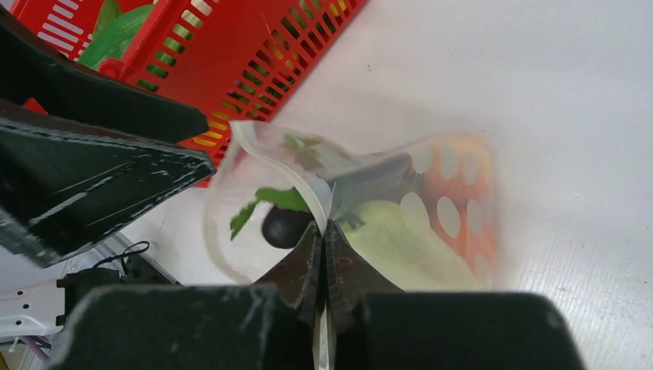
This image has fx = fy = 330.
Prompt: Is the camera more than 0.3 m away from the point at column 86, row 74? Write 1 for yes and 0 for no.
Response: 0

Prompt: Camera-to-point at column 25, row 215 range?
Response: around 0.135 m

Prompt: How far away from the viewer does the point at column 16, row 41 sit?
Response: around 0.160 m

